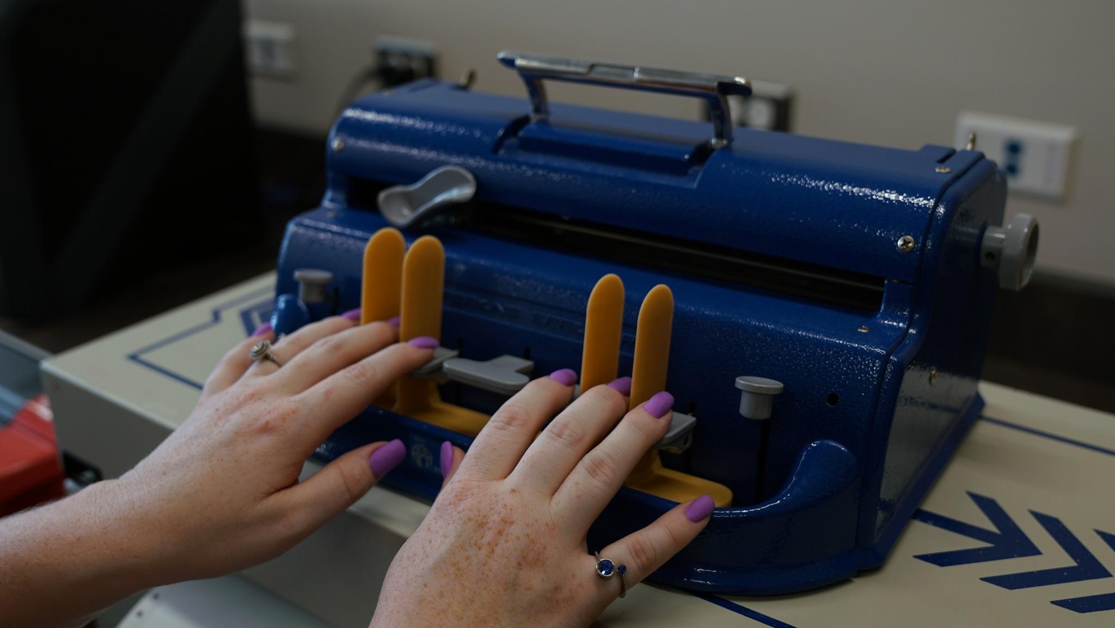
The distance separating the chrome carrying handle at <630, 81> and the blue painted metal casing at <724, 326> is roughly 135 mm.
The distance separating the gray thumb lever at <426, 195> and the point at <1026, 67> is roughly 456 mm.
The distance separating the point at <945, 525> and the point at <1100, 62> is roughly 401 mm.
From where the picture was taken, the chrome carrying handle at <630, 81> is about 757 mm away.
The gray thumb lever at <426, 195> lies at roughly 810 mm from the camera.
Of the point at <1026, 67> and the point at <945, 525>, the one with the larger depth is the point at <1026, 67>.
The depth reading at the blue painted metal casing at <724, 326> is 714 mm.
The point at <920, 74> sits 1076 mm from the camera.
